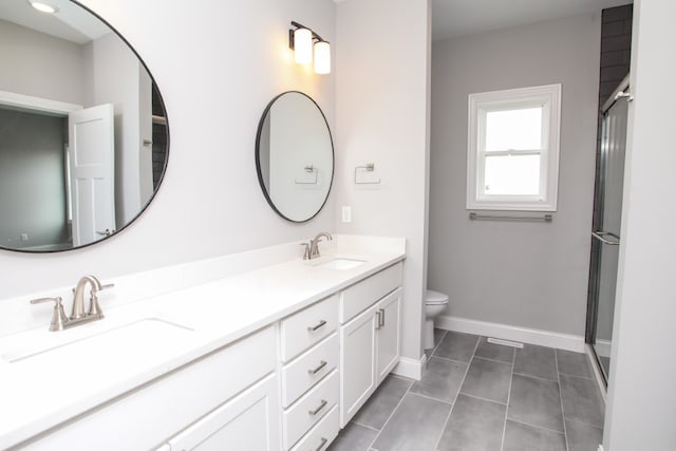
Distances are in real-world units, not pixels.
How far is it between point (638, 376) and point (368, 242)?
1561 millimetres

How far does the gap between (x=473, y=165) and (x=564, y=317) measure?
1.45m

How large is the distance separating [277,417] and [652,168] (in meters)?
1.74

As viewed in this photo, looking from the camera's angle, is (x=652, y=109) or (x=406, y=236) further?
(x=406, y=236)

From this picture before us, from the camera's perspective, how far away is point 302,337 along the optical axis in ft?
4.63

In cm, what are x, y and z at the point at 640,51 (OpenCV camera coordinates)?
(120, -69, 142)

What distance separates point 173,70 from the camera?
1482 millimetres

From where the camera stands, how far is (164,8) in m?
1.42

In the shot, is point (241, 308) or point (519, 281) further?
point (519, 281)

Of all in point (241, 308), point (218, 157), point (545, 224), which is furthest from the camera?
point (545, 224)

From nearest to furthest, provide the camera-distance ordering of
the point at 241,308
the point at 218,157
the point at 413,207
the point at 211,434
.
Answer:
1. the point at 211,434
2. the point at 241,308
3. the point at 218,157
4. the point at 413,207

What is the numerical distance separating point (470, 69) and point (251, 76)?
6.82ft

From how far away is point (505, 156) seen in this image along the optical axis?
3.05 metres

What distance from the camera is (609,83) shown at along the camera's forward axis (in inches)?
103

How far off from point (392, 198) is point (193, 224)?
4.40 ft

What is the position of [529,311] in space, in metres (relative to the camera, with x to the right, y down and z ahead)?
(1.62, 0.72, 3.03)

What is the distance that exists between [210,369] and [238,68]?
142 cm

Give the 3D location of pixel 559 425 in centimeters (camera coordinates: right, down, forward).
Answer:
(121, 109, 195)

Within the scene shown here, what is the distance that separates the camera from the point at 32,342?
39.6 inches

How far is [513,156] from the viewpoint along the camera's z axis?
302 centimetres

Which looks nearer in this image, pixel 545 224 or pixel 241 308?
pixel 241 308

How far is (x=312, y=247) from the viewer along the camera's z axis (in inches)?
89.0

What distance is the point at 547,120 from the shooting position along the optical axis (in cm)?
286
